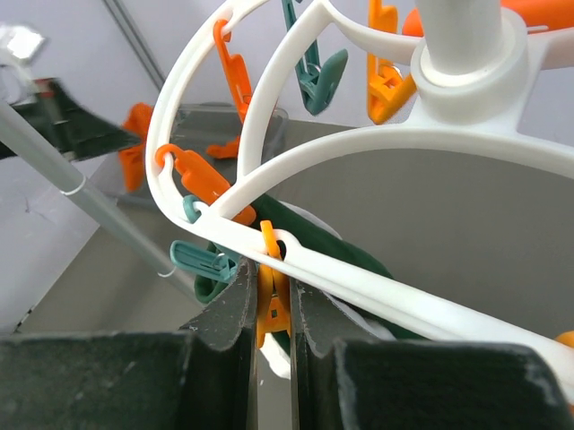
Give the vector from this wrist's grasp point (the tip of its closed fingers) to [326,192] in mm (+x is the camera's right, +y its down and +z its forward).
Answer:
(86, -74, 581)

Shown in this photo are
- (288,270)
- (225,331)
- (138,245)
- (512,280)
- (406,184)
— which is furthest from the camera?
(406,184)

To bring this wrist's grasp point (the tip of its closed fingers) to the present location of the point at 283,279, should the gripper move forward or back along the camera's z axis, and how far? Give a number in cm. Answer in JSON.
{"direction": "back", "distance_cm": 3.0}

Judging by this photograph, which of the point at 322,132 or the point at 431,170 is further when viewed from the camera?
the point at 322,132

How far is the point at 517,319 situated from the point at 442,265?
12.8cm

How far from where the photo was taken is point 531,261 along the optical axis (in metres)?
0.55

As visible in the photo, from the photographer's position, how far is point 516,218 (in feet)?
1.97

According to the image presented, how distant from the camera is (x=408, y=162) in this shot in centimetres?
72.3

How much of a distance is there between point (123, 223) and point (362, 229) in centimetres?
44.8

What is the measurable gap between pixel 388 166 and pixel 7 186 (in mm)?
790

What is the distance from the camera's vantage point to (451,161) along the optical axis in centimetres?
69.9

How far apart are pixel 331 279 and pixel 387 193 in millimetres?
613

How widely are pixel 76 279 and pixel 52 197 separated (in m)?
0.20

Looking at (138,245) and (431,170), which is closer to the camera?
(138,245)

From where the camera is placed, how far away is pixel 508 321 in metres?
0.51

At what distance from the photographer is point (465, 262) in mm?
576

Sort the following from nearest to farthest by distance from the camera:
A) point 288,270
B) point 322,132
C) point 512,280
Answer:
point 288,270 → point 512,280 → point 322,132

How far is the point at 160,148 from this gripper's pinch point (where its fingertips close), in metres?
0.08

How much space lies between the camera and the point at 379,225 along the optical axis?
2.148ft

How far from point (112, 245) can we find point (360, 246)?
0.56 metres

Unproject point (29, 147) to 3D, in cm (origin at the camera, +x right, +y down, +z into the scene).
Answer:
(-17.6, -4.8, 23.7)

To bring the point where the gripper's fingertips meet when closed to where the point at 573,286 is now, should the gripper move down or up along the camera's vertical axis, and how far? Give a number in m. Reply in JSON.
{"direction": "down", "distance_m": 0.082}

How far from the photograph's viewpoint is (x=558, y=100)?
588 mm

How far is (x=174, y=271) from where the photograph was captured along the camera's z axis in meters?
0.40

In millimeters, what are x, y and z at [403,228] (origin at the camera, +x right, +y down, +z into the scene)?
(211, 20, 639)

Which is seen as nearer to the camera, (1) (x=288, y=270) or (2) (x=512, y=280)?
(1) (x=288, y=270)

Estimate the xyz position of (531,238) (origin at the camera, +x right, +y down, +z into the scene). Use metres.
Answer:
(0.403, 0.034, 0.573)
